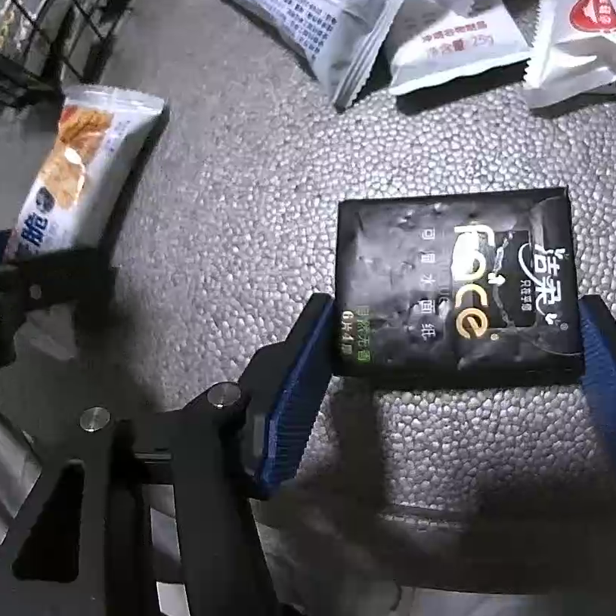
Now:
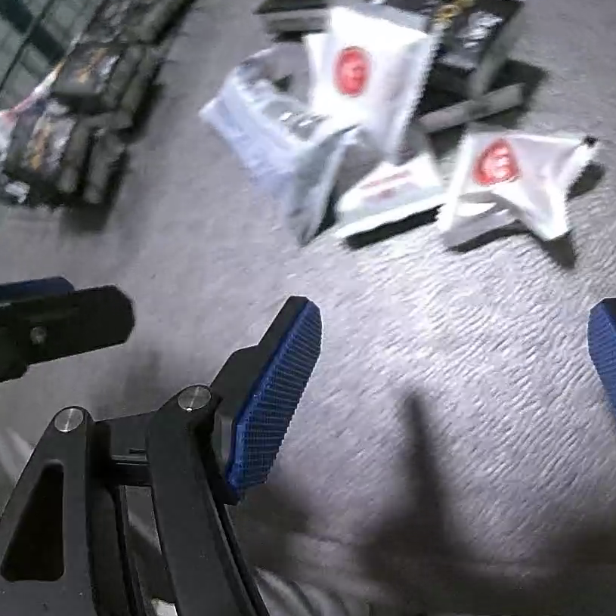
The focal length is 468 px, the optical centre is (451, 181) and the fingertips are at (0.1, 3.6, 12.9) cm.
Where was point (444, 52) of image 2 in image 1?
out of view
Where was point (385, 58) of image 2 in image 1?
out of view
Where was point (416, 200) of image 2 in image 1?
[494, 55]
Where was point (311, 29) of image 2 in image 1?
out of view
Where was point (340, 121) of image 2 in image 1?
out of view
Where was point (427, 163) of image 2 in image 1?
[505, 16]
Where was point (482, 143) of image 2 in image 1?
out of view
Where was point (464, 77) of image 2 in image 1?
out of view
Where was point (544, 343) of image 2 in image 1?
out of view
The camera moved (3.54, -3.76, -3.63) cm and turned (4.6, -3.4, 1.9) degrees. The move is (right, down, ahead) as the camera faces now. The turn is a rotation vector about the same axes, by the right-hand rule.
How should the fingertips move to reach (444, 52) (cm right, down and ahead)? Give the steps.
In image 1: out of view, so can't triangulate
Depth: about 17.6 cm
Right of the camera: about -0.3 cm
Down from the camera: about -5.0 cm
Offset = (right, down, depth) - fingertips = (-0.3, -5.0, 17.6) - (0.1, 3.6, 12.9) = (-0.4, -8.6, 4.7) cm
Is that point where the fingertips would close? no
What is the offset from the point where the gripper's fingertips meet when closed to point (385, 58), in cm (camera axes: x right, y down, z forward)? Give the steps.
In image 1: out of view, so can't triangulate
Depth: about 17.9 cm
Right of the camera = (x - centre x) * depth / focal length = (385 - 451) * 17.9 / 468 = -2.5 cm
Down from the camera = (y - centre y) * depth / focal length = (58 - 181) * 17.9 / 468 = -4.7 cm
Offset = (right, down, depth) - fingertips = (-2.5, -4.7, 17.9) - (0.1, 3.6, 12.9) = (-2.6, -8.3, 5.0) cm
Is that point where the fingertips would close? no
